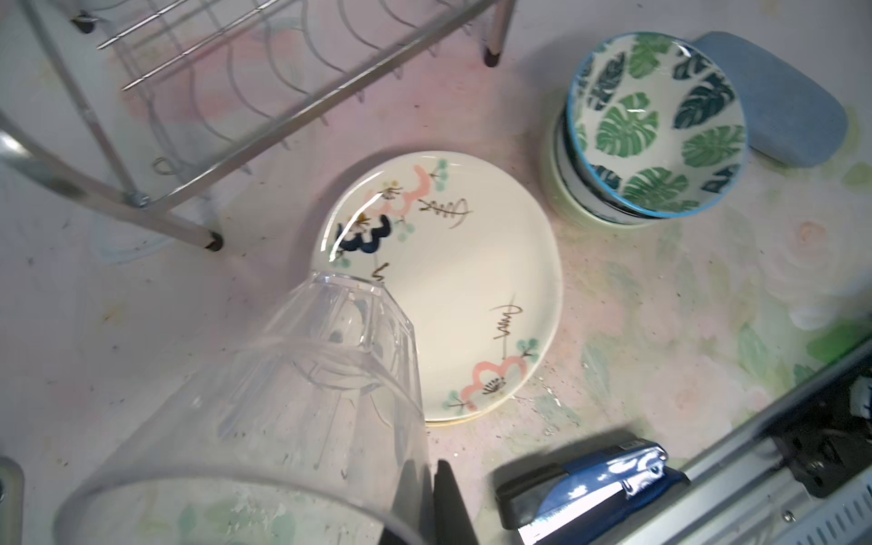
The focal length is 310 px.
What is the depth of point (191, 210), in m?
0.28
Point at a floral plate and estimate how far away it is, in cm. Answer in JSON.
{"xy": [437, 225], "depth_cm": 25.5}
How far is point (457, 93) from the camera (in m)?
0.30
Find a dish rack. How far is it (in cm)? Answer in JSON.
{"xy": [295, 55], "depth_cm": 29.3}
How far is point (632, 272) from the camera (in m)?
0.29
